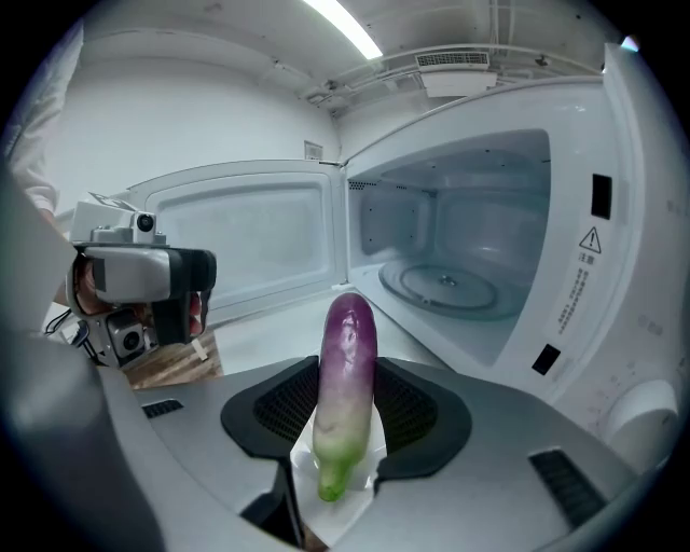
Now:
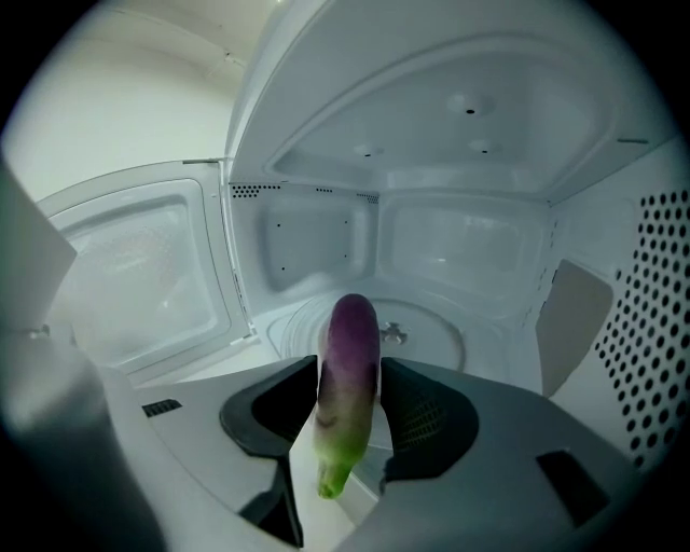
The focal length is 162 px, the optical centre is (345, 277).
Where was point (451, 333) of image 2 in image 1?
[488, 287]
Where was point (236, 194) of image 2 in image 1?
[351, 187]
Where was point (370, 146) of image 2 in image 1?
[435, 162]
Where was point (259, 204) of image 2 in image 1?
[362, 194]
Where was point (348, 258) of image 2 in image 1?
[413, 238]
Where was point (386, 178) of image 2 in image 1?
[444, 180]
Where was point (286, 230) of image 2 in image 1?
[375, 213]
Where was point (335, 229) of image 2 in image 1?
[406, 215]
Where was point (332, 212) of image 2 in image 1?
[404, 203]
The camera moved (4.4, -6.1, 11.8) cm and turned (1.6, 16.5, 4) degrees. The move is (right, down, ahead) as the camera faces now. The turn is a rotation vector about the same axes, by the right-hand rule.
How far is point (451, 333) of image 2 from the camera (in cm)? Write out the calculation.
Match in image 1: (488, 287)
Lens distortion: too large to triangulate
Estimated depth ≈ 17.8 cm
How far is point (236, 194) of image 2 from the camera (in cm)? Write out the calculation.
Match in image 1: (351, 187)
Lens distortion: too large to triangulate
Estimated depth ≈ 15.2 cm
